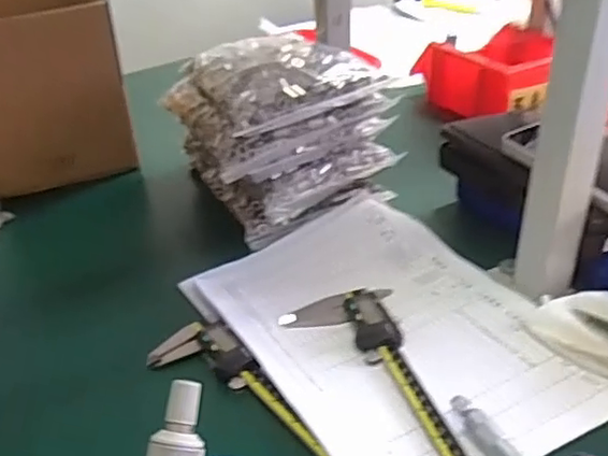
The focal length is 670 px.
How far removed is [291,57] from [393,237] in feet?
0.615

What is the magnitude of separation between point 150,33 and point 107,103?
0.928m

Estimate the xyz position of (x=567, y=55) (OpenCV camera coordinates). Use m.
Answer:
(0.163, -0.105, 0.451)

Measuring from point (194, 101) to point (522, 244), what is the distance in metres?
0.339

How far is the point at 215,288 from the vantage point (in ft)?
1.889

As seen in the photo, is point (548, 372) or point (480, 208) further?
point (480, 208)

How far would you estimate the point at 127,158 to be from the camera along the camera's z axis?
2.550ft

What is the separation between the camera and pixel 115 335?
786 millimetres

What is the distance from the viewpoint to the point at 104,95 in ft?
2.408

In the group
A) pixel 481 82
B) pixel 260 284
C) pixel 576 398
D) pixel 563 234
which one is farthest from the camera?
pixel 481 82

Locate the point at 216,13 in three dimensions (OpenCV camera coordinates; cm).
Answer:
(-21.2, -50.1, 164.2)

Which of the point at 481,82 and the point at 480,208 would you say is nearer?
the point at 480,208

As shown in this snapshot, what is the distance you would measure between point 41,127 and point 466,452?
548 mm

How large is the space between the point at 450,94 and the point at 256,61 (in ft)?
0.927

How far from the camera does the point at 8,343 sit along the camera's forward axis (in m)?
0.702

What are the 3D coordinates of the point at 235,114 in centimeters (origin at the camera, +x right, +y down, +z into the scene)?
(-6.1, -9.7, 59.6)

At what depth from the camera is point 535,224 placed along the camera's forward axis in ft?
1.688

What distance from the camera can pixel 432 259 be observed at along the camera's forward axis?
58.5cm

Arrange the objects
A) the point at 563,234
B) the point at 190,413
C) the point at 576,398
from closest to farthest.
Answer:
the point at 190,413 → the point at 576,398 → the point at 563,234

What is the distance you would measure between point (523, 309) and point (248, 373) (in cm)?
21.6

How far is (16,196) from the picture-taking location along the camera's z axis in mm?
741

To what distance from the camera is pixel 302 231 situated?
0.643 m

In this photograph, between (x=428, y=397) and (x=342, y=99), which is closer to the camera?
(x=428, y=397)
